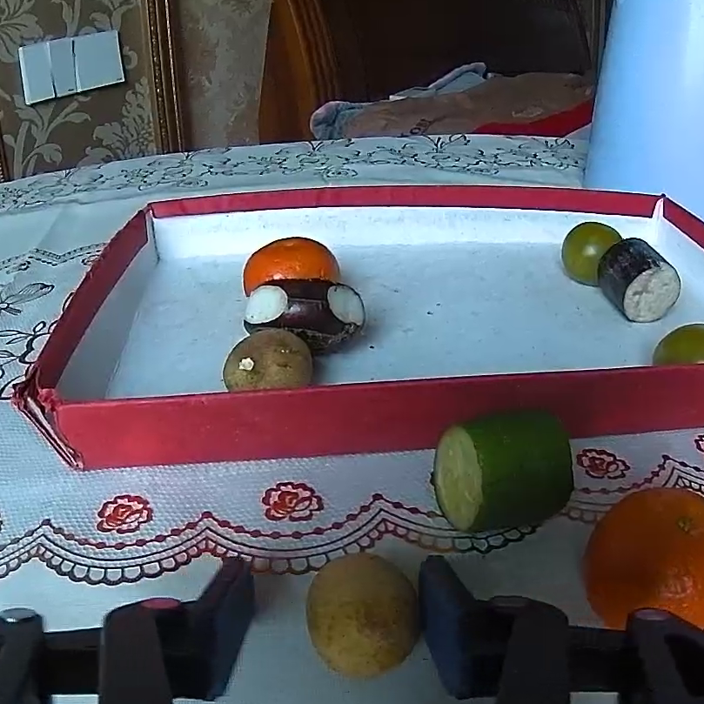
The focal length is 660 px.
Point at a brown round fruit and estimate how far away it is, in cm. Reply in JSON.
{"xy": [271, 358], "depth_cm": 22.2}
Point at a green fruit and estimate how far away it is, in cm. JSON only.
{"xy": [590, 239], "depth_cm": 30.0}
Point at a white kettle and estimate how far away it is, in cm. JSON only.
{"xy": [687, 122], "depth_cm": 36.7}
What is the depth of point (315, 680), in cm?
14.9
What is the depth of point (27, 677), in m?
0.08
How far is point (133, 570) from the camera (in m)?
0.18
